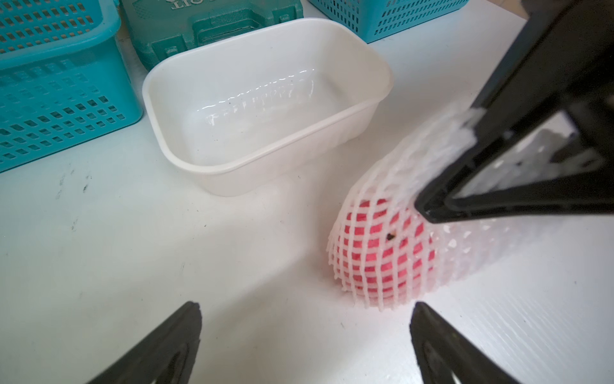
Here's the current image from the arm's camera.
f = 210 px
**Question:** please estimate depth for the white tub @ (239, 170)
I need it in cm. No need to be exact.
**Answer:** 19 cm

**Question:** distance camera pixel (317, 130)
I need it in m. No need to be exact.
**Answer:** 0.20 m

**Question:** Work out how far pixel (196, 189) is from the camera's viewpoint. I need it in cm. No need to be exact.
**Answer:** 23 cm

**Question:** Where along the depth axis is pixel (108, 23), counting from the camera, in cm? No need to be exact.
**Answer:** 18 cm

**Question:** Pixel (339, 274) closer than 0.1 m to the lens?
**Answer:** no

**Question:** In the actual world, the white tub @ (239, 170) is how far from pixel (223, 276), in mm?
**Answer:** 90 mm

